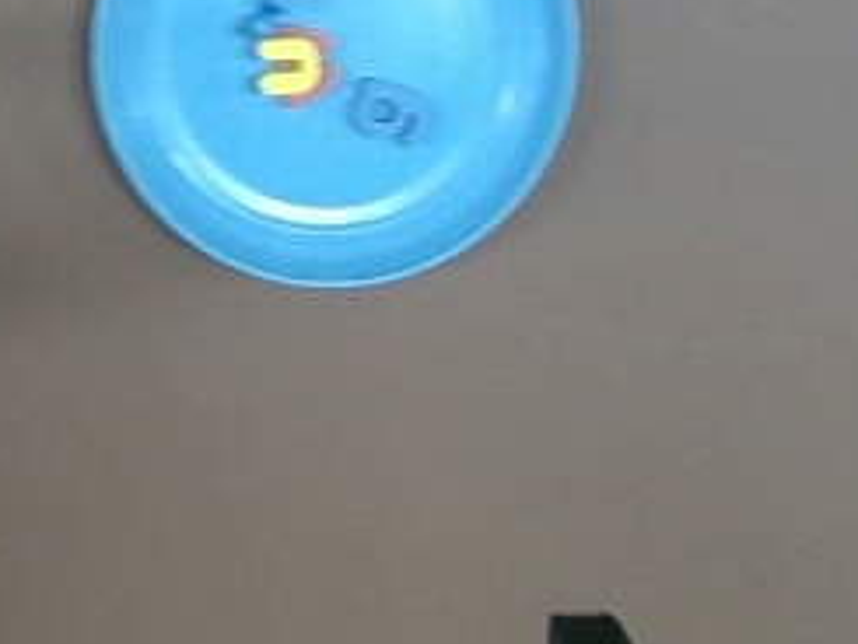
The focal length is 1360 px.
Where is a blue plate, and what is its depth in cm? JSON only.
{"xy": [330, 50], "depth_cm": 57.3}
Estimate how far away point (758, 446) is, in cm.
61.8
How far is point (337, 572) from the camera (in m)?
0.63
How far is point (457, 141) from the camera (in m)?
0.58
